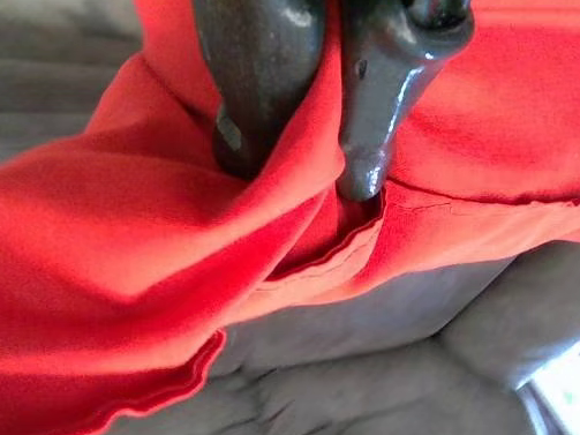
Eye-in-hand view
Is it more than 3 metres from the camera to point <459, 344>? No
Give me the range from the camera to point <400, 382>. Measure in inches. 38.5 inches
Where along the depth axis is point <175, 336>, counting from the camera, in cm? 6.7 centimetres
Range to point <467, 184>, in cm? 10.6 centimetres
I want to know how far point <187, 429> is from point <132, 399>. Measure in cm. 87.6 centimetres
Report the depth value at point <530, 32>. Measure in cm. 9.2 centimetres
